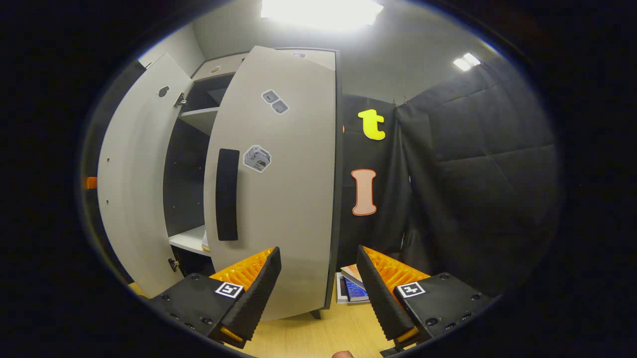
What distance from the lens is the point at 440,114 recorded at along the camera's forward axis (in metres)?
0.639

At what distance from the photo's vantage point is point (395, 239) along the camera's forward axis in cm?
100.3

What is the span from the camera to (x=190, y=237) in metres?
0.368

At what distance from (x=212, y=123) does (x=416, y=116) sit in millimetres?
1144

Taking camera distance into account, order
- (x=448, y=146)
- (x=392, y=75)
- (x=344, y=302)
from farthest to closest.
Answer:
(x=392, y=75), (x=448, y=146), (x=344, y=302)

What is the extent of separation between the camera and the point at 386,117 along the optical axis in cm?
106.7

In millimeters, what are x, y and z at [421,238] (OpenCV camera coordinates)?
(632, 395, 794)

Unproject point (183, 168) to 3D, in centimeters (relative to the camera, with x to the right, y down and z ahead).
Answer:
(-47.3, -5.6, 39.9)

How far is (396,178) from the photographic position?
3.410 ft

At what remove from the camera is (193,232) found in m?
0.421

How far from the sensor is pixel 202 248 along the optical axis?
0.323 m

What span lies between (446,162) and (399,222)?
22.73 inches

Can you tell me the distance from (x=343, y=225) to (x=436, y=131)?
0.879 metres

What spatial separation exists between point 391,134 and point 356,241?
91.3 cm

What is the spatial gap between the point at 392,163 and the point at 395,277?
110.0cm

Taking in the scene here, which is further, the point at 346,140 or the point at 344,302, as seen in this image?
the point at 346,140

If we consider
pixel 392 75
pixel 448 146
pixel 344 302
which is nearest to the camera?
pixel 344 302

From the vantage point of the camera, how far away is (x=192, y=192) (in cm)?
46.6

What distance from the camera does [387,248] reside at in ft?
3.301

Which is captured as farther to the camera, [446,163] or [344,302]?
[446,163]

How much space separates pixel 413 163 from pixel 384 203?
36.6cm

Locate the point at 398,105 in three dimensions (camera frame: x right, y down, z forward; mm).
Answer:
(641, -721, 1055)
